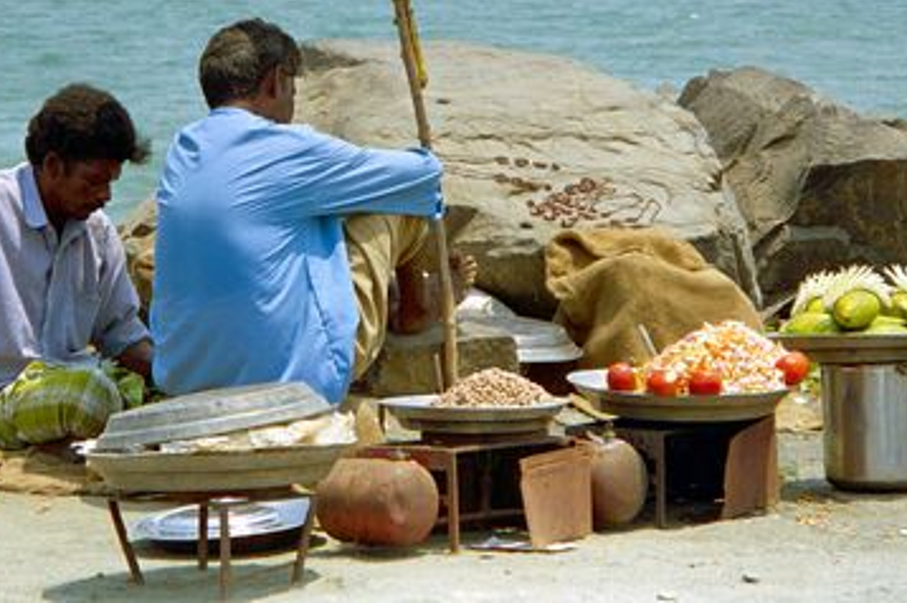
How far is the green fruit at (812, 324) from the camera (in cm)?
763.3
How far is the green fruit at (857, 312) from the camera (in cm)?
757.0
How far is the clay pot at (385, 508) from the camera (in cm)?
669.9
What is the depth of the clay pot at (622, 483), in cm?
708.2
